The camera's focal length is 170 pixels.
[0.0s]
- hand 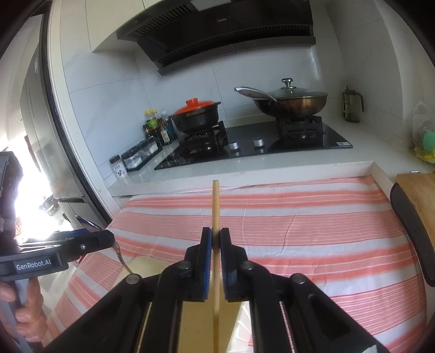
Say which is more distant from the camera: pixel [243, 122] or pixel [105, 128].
Pixel [243, 122].
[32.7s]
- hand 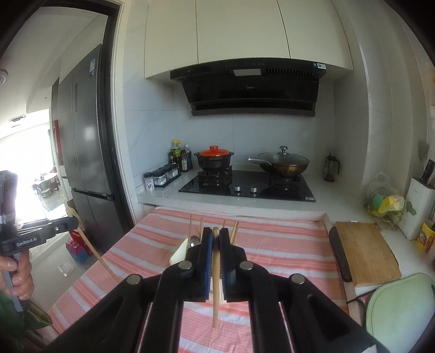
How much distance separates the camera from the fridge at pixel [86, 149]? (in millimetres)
890 mm.
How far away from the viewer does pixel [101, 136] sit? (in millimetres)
791 mm.
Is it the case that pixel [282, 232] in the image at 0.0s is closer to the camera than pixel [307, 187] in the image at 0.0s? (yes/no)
Yes.
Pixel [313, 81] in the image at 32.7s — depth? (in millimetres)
717 mm.
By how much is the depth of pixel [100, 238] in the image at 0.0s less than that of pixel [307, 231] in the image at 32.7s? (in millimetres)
487 mm.
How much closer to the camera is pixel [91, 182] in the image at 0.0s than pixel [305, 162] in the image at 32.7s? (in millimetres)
220 mm.
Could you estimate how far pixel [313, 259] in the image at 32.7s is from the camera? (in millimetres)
472 mm.
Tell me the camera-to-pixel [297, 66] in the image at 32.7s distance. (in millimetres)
608 mm.
